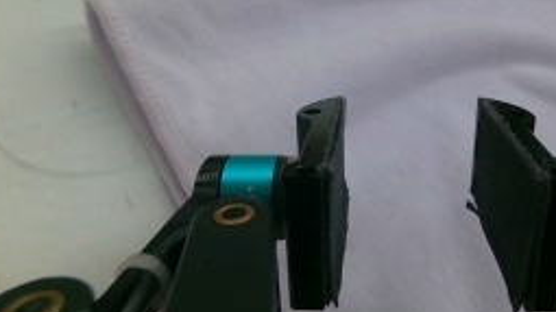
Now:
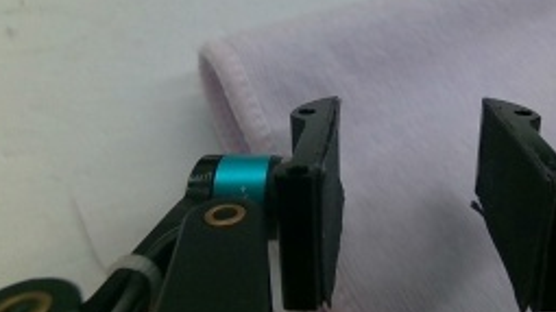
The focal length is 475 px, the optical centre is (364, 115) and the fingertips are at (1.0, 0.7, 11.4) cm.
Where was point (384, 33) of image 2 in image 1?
out of view
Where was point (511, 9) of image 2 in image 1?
out of view
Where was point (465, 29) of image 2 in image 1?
[310, 1]
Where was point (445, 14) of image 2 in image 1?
out of view
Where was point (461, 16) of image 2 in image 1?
out of view
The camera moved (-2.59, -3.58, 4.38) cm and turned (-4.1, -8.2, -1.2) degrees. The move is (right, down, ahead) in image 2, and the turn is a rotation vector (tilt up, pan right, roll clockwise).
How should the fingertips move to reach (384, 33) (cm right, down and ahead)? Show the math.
Match in image 1: out of view, so can't triangulate
Estimated depth: about 14.4 cm
Right of the camera = (x - centre x) * depth / focal length = (384 - 364) * 14.4 / 475 = 0.6 cm
Down from the camera = (y - centre y) * depth / focal length = (33 - 115) * 14.4 / 475 = -2.5 cm
Offset = (right, down, depth) - fingertips = (0.6, -2.5, 14.4) - (1.0, 0.7, 11.4) = (-0.4, -3.2, 3.0) cm
Between the fingers? no
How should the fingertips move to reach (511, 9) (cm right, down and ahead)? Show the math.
Match in image 1: out of view, so can't triangulate
Estimated depth: about 17.2 cm
Right of the camera = (x - centre x) * depth / focal length = (511 - 364) * 17.2 / 475 = 5.3 cm
Down from the camera = (y - centre y) * depth / focal length = (9 - 115) * 17.2 / 475 = -3.8 cm
Offset = (right, down, depth) - fingertips = (5.3, -3.8, 17.2) - (1.0, 0.7, 11.4) = (4.3, -4.5, 5.8) cm
Between the fingers? no
